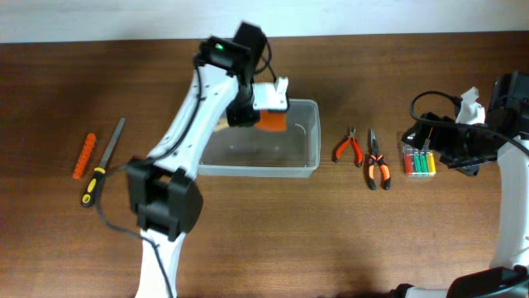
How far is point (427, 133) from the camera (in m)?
0.671
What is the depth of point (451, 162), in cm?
67.1
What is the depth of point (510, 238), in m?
0.439
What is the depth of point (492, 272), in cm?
41.5
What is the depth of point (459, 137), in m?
0.632
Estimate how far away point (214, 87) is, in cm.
56.3
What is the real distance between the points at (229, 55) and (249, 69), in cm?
4.2
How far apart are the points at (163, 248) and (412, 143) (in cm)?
45.9
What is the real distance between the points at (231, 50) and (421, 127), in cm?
35.8
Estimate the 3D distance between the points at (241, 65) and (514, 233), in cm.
42.3
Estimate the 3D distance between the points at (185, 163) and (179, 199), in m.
0.049
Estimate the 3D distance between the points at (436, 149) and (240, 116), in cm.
36.6
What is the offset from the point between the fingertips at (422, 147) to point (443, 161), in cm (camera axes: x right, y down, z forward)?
4.1, 2.8, -0.1
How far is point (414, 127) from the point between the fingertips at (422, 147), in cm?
7.0
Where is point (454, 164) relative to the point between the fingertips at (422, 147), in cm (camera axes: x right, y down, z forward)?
2.0, 3.0, -8.7
